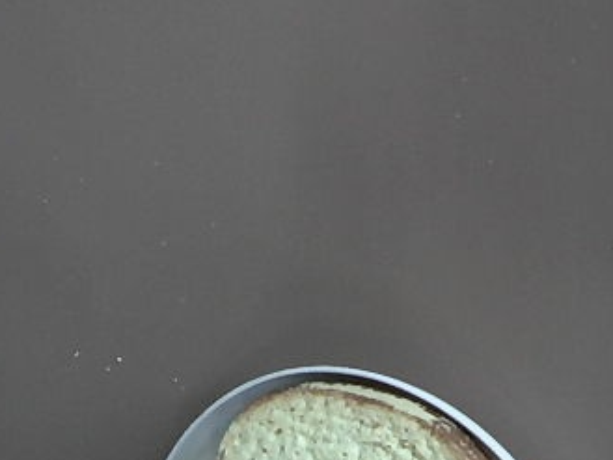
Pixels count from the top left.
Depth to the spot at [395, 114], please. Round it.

34 cm

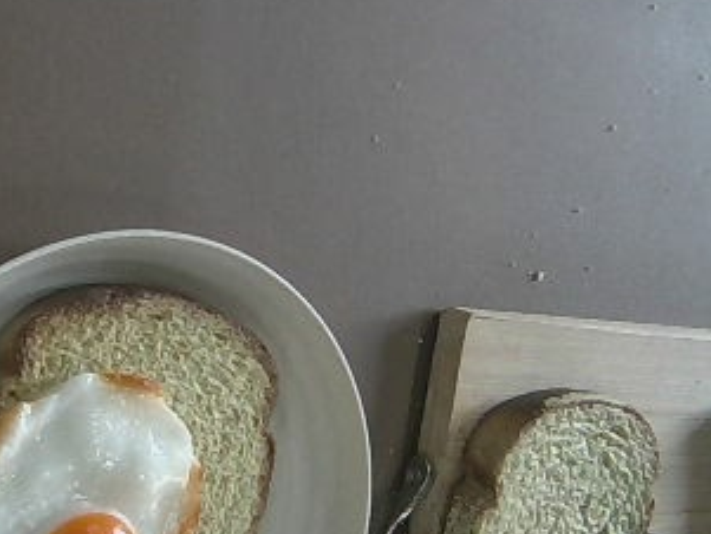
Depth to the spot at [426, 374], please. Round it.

45 cm

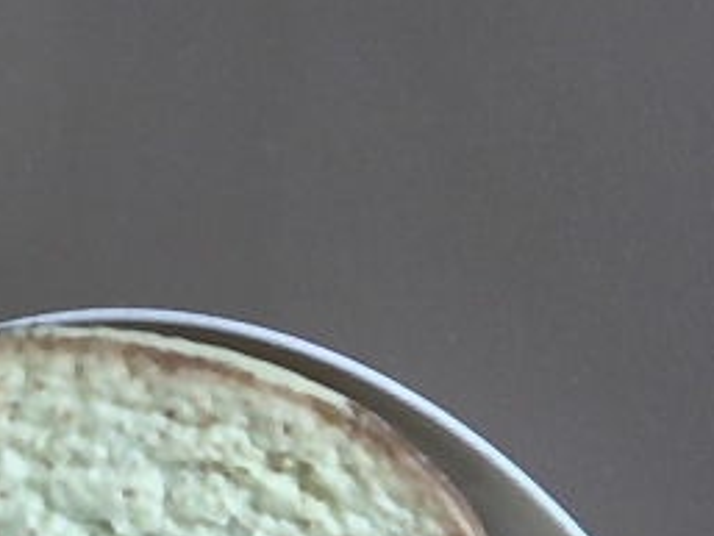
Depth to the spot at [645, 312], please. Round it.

22 cm

